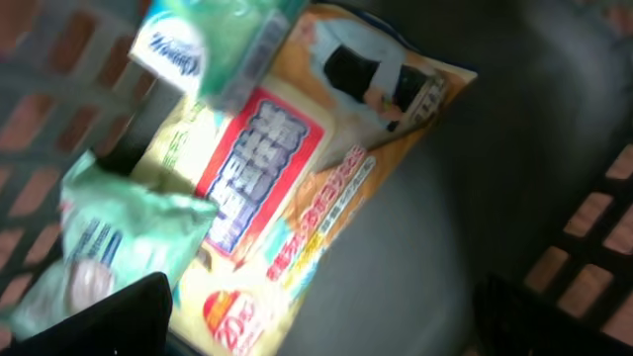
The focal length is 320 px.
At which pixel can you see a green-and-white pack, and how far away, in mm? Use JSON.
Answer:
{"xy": [198, 40], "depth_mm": 121}

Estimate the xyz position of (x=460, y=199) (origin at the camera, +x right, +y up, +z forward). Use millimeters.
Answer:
(83, -12, 188)

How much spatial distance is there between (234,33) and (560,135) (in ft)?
0.609

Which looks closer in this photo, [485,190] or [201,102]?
[201,102]

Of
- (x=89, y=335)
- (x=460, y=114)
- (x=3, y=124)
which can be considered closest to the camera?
(x=89, y=335)

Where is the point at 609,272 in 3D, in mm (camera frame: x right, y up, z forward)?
(135, -44, 147)

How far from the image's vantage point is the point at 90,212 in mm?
149

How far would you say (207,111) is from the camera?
159 mm

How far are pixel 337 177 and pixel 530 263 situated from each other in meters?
0.128

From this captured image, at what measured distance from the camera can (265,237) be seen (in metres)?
0.161

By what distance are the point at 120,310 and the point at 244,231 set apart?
87mm

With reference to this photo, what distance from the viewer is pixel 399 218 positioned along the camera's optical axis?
7.52 inches

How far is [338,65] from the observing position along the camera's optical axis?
150 millimetres

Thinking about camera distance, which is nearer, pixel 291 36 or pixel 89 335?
pixel 89 335

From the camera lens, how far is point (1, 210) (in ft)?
0.455

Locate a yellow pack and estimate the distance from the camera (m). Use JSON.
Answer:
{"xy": [326, 188], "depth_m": 0.156}

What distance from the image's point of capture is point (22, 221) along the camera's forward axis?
0.152 m

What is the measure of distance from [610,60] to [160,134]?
0.819 feet

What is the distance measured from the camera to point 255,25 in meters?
0.121

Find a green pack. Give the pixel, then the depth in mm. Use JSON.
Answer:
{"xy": [109, 227], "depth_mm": 150}
